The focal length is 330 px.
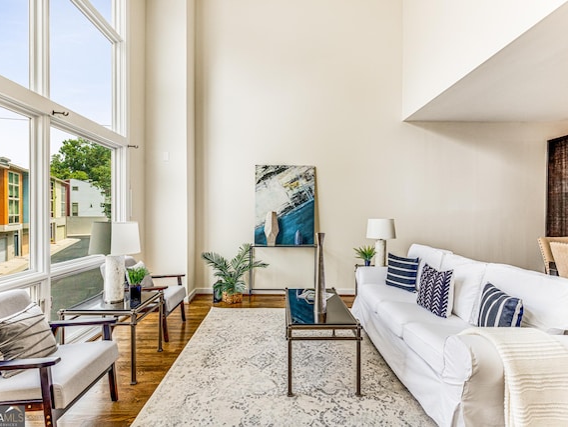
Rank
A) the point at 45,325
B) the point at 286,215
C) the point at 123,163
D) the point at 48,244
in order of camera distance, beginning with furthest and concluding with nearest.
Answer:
the point at 286,215
the point at 123,163
the point at 48,244
the point at 45,325

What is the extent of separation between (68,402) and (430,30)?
503cm

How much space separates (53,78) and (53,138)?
53 centimetres

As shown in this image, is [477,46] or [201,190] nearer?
[477,46]

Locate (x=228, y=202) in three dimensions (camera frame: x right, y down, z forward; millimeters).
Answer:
(-863, -169, 5018)

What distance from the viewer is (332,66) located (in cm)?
503

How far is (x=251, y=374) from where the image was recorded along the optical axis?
257 centimetres

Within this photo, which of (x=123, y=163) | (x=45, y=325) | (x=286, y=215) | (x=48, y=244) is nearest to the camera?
(x=45, y=325)

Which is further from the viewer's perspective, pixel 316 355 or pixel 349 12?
pixel 349 12

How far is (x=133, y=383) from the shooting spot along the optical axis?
2.43 metres

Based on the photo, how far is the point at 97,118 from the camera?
365 cm

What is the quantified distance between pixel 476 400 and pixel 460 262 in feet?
5.14

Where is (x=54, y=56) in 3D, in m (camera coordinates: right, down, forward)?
(-2.07, -1.41, 2.92)

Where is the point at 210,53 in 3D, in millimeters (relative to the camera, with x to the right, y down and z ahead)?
(-1133, -2443, 4987)

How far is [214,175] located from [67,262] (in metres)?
2.39

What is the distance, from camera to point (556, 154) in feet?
16.3

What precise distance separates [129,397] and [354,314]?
2438mm

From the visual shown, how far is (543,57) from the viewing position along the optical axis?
2.91 metres

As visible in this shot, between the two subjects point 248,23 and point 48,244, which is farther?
point 248,23

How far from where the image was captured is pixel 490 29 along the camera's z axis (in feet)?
9.58

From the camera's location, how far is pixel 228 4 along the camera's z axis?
196 inches

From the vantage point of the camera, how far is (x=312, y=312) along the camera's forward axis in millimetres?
2634

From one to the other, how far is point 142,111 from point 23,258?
104 inches
